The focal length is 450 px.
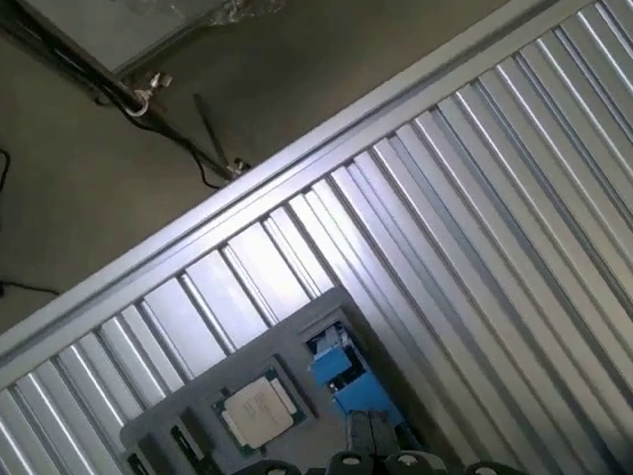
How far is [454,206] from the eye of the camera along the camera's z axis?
350mm

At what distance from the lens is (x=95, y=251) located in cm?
121.4

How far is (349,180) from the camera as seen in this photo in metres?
0.356

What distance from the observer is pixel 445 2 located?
48.88 inches

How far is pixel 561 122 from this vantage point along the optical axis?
354mm

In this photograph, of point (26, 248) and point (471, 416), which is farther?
point (26, 248)

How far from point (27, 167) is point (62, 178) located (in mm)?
99

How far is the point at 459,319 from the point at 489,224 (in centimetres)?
7.8

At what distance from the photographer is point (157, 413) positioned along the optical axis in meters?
0.340

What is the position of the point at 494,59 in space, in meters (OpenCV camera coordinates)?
(0.143, -0.143, 0.359)

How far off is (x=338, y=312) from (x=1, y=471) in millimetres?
294

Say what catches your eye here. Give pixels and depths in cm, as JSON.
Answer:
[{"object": "table", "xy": [518, 199], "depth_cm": 34.9}, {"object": "holder", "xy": [293, 328], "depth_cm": 34.2}, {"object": "chip", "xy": [258, 411], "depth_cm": 32.3}, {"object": "disk", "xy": [337, 364], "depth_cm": 18.4}]

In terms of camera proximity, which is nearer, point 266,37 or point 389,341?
point 389,341

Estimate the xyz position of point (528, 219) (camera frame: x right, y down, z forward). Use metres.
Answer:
(0.166, -0.014, 0.347)

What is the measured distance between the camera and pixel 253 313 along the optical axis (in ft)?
1.147

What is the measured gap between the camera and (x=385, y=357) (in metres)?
0.341

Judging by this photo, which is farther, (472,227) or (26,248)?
(26,248)

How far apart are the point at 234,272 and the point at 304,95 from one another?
966 mm
